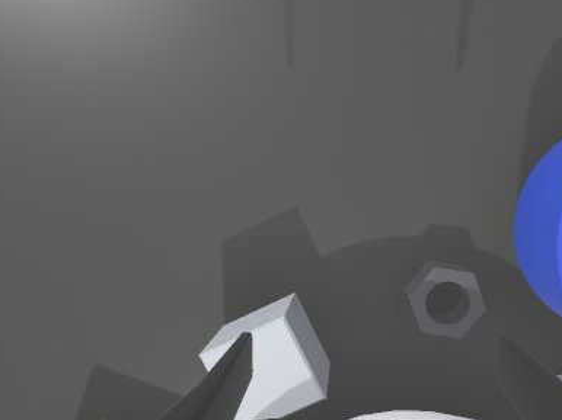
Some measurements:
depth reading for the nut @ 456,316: 210 mm.
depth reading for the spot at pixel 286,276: 231 mm.
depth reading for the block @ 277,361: 193 mm.
